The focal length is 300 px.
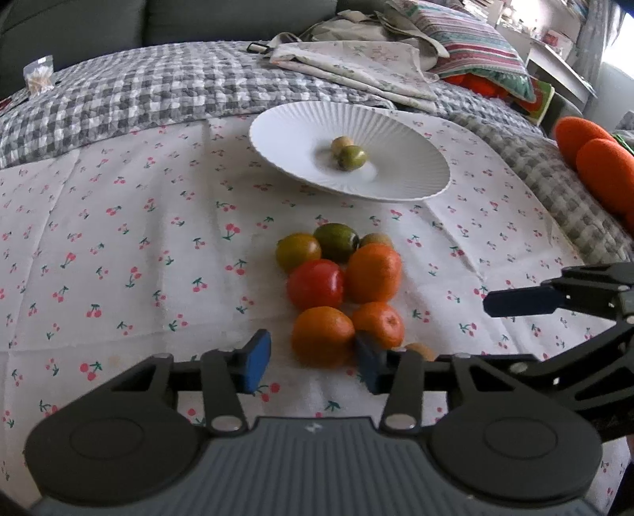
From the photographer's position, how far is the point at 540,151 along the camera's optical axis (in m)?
0.349

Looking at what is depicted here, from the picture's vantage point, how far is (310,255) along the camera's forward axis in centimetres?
20.4

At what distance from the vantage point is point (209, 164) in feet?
0.923

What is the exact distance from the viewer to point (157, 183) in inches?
10.14

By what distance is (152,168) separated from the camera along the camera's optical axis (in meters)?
0.274

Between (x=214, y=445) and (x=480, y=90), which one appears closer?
(x=214, y=445)

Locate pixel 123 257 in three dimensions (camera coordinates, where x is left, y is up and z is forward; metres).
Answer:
(0.152, 0.007, 0.200)

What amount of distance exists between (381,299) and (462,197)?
21.2 cm

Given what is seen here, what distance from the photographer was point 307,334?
0.508 feet

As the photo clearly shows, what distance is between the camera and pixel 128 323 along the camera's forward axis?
0.168m

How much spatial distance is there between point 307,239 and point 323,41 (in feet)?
1.798

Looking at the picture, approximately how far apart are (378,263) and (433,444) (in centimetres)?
14.0

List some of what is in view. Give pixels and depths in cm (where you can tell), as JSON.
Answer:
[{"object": "window", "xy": [618, 59]}, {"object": "grey checked blanket", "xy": [131, 99], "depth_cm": 30.1}, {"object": "striped cushion", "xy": [475, 43], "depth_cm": 47.7}]

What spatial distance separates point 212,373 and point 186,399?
0.282 feet

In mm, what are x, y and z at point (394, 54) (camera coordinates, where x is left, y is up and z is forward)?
(-170, 445, 486)

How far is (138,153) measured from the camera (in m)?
0.286

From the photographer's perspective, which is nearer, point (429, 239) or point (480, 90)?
point (429, 239)

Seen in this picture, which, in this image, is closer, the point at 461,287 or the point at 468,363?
the point at 468,363
